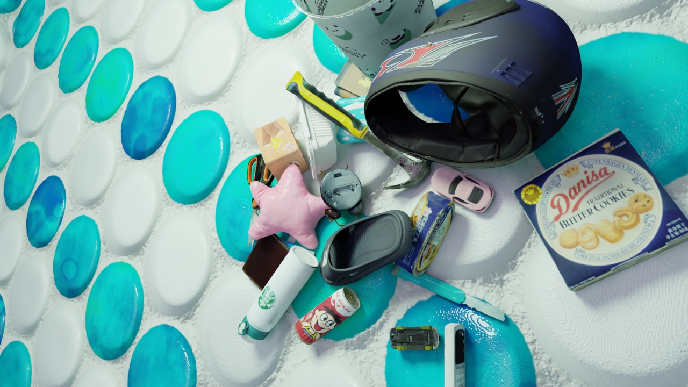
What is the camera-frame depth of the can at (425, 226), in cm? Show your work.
Edges: (442, 196), (405, 269)
True size across the line of sight ≈ 14.5 cm
Size in the image = √((442 - 405)² + (269 - 196)²) = 82 px
Focal length ≈ 490 px
Depth = focal length × true size / size in the image = 490 × 14.5 / 82 = 86.6 cm
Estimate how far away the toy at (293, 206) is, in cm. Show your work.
Edges: (295, 163), (295, 239)
True size across the line of sight ≈ 15.9 cm
Size in the image = 239 - 163 = 76 px
Depth = focal length × true size / size in the image = 490 × 15.9 / 76 = 102.5 cm
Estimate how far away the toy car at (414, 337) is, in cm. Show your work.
Edges: (390, 337), (439, 337)
True size across the line of sight ≈ 8.6 cm
Size in the image = 439 - 390 = 49 px
Depth = focal length × true size / size in the image = 490 × 8.6 / 49 = 86.0 cm
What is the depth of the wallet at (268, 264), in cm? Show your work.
Edges: (279, 237), (250, 279)
True size across the line of sight ≈ 11.2 cm
Size in the image = √((279 - 250)² + (279 - 237)²) = 51 px
Depth = focal length × true size / size in the image = 490 × 11.2 / 51 = 107.6 cm
